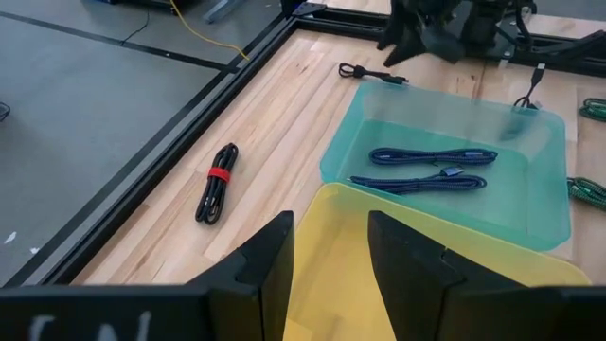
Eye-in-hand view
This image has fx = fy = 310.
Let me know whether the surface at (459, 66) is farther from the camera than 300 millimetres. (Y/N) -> Y.
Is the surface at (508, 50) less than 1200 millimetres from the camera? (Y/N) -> Y.
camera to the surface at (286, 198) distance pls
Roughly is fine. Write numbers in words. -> Four hundred eighteen millimetres.
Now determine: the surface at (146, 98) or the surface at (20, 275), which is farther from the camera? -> The surface at (146, 98).
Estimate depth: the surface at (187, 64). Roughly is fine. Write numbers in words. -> Two thousand two hundred twenty-five millimetres.
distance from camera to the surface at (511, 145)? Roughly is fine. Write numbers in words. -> Four hundred twenty-seven millimetres.
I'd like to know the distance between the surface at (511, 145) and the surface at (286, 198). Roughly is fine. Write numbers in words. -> Three hundred twenty-four millimetres.
